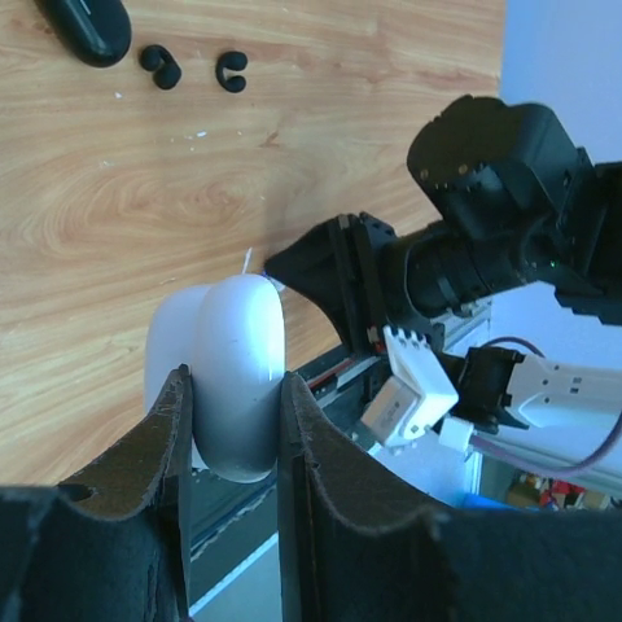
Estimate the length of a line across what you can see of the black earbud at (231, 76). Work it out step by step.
True size ~ 2.6 cm
Opposite edges: (231, 51), (231, 92)
Size in pixels = 92 - 51 = 41 px
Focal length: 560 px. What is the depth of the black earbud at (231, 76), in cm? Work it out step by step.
Depth = focal length * true size / size in pixels = 560 * 2.6 / 41 = 35.5 cm
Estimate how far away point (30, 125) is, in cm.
29.1
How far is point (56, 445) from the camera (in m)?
0.338
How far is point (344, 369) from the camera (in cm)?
58.8
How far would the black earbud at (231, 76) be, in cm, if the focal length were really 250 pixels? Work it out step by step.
Depth = focal length * true size / size in pixels = 250 * 2.6 / 41 = 15.9 cm
